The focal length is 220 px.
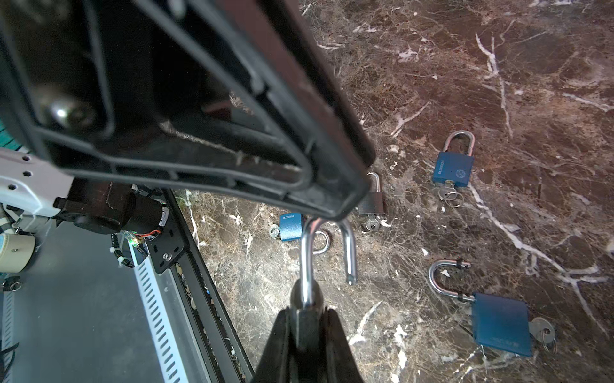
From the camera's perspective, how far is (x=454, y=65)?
0.314 meters

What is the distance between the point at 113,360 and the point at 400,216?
0.507m

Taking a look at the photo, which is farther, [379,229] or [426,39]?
[426,39]

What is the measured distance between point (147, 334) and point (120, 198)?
8.28 inches

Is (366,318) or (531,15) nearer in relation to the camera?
(366,318)

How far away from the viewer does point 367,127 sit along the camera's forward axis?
332 millimetres

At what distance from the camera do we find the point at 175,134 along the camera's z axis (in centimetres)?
6.3

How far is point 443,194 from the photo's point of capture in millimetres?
261

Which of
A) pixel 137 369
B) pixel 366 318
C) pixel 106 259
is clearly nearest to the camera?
pixel 366 318

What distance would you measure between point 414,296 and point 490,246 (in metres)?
0.097

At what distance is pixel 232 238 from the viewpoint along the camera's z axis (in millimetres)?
355

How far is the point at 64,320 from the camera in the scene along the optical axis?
0.427m

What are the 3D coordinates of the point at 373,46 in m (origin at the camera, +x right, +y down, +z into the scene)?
(0.121, -0.251, 0.377)

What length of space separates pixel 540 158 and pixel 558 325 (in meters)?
0.163

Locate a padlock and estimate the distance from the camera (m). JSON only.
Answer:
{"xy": [305, 328], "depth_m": 0.075}

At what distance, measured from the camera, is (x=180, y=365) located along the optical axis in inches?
12.34

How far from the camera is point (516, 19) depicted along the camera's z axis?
0.303 m

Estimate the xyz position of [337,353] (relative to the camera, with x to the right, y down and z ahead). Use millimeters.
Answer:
(10, 43, 64)
